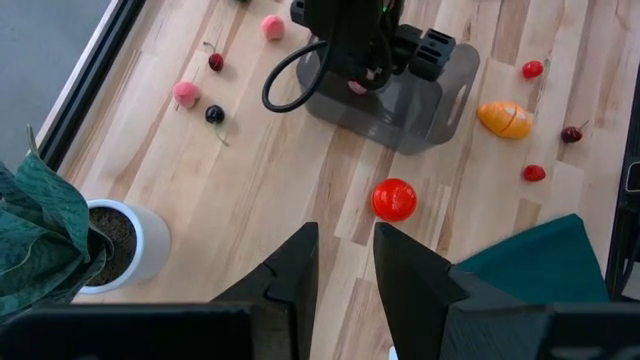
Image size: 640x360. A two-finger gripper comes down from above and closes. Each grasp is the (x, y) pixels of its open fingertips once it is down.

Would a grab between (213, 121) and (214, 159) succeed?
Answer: No

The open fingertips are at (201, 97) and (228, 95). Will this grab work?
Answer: No

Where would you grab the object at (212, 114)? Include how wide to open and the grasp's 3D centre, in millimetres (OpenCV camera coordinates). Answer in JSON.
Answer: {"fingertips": [[200, 125], [230, 107]], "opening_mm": 46, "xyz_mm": [-142, -89, 433]}

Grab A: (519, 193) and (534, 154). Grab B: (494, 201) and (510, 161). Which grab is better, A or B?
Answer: A

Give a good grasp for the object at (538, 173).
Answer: [[524, 159], [536, 189]]

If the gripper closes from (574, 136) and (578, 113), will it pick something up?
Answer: No

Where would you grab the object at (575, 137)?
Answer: [[564, 149], [569, 124]]

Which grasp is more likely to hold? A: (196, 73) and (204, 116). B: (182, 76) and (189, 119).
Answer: B

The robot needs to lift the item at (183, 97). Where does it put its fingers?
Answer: [[172, 108], [205, 86]]

